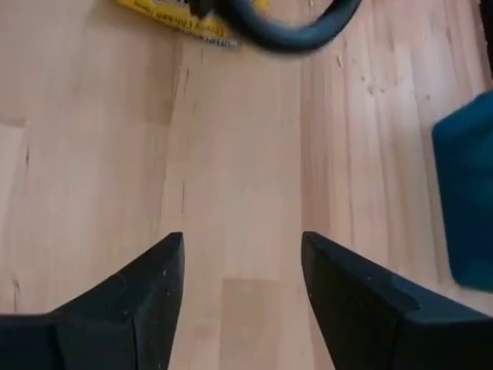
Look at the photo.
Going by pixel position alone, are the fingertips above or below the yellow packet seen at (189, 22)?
below
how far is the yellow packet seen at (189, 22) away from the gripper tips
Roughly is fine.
21 cm
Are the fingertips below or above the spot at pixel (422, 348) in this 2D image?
above
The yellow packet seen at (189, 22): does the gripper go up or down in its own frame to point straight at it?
up
